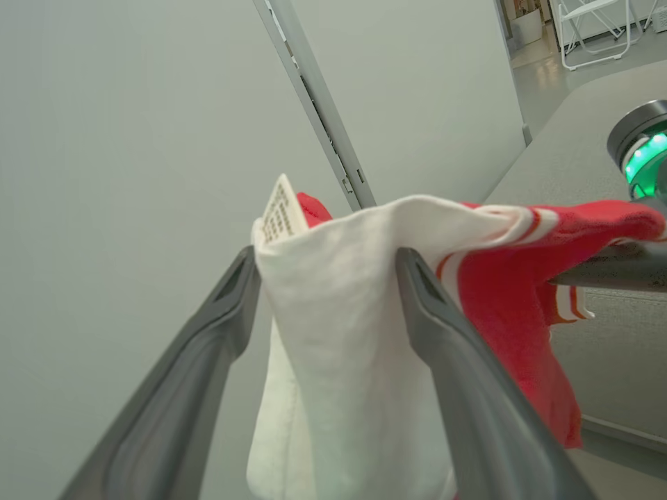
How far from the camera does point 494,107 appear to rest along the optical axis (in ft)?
3.88

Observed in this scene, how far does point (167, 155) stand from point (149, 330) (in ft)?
0.99

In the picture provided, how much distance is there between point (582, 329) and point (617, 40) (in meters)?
3.02

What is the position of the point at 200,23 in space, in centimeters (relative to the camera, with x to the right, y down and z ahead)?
(-23.7, -40.5, 59.5)

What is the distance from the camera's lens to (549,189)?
2.089 feet

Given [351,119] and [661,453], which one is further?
[351,119]

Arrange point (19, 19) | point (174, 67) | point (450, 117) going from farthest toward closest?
point (450, 117) → point (174, 67) → point (19, 19)

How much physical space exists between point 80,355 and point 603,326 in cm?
74.9

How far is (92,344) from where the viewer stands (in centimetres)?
50.5

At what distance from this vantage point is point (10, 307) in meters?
0.44

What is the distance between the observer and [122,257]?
0.53 meters

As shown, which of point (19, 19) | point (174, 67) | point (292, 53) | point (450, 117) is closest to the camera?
point (19, 19)

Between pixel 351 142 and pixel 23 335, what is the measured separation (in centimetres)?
72.5

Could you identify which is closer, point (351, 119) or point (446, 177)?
point (351, 119)

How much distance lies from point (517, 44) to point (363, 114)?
3655 mm

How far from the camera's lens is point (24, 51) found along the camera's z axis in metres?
0.43

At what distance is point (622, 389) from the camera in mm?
442

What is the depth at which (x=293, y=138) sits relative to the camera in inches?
28.79

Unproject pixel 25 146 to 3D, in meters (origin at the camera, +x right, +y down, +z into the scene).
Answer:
(-0.432, -0.146, 0.442)

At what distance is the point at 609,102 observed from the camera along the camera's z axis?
864mm

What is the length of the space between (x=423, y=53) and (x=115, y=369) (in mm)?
1049

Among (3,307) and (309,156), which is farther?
(309,156)

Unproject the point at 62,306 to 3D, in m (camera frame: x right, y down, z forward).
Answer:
(-0.410, 0.085, 0.478)
